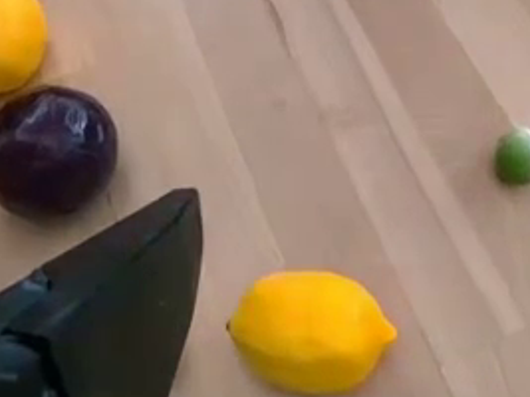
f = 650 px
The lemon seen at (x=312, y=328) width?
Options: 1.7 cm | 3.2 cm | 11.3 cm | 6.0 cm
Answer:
6.0 cm
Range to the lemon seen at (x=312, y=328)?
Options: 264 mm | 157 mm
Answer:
264 mm
